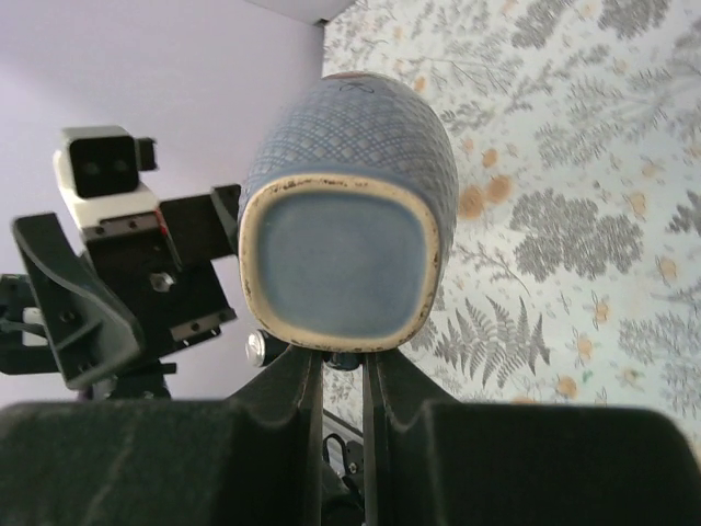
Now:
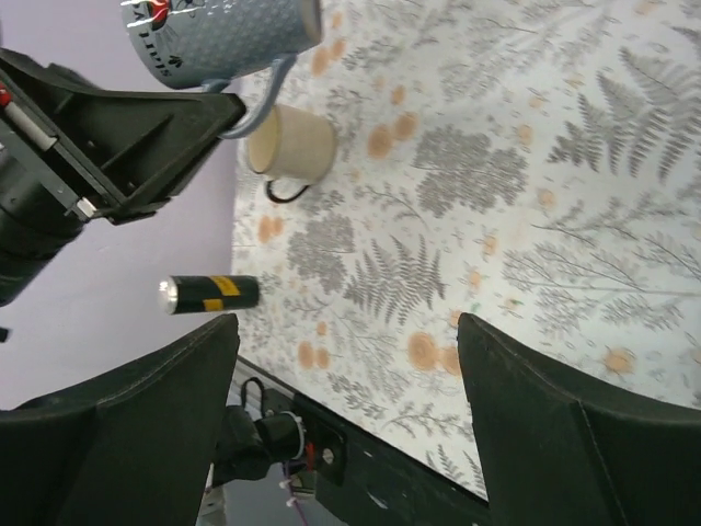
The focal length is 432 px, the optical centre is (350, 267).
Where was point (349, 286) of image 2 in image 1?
[440, 344]
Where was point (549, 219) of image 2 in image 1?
[672, 290]
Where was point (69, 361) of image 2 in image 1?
hidden
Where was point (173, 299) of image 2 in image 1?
[261, 353]
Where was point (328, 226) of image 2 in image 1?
hidden
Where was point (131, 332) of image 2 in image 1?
[215, 381]
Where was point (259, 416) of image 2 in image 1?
[342, 470]
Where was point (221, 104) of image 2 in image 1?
moved
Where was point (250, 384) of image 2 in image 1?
[331, 439]
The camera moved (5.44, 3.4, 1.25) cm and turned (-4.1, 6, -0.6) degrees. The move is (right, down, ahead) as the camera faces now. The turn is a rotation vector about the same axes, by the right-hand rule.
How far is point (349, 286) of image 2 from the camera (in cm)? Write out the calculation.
Same point in image 1: (440, 344)
Lens distortion: small
With the camera's turn undone = (440, 344) rotated by (4.1, -6, 0.6) degrees = (392, 312)
Shift in x = 392 - 349 = 43 px
Pixels from centre = 392 - 350 = 42 px
Depth = (focal length * move right - pixels from centre * move ahead) / shift = (432 * 5.44 - 42 * 1.25) / 43 = (2350.08 - 52.5) / 43 = 2297.58 / 43 = 53.4 cm
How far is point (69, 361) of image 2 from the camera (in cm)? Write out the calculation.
Same point in image 1: hidden, so can't triangulate
Depth by eye ~ 68.3 cm
